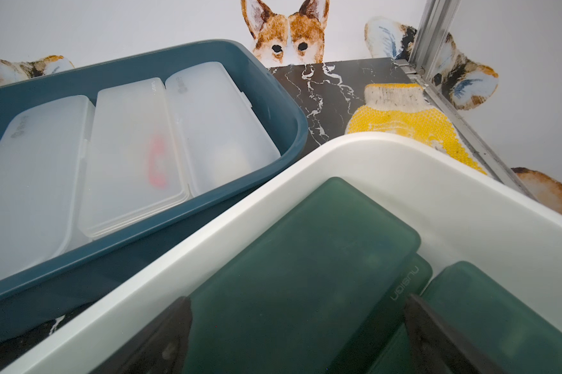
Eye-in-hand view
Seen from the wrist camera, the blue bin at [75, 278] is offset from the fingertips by 12.6 centimeters to the left.
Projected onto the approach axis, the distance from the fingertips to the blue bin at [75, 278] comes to 2.3 centimeters.
